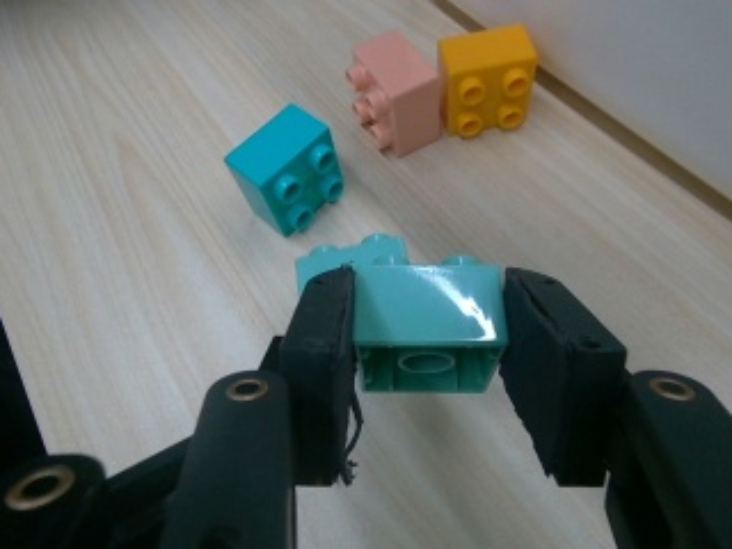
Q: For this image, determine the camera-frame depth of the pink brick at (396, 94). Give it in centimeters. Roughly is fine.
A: It's roughly 17 centimeters from the lens.
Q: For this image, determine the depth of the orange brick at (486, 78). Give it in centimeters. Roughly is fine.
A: It's roughly 17 centimeters from the lens.
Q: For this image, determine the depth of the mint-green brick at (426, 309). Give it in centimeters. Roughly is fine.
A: It's roughly 10 centimeters from the lens.
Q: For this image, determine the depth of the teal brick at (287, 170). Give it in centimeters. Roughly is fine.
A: It's roughly 16 centimeters from the lens.
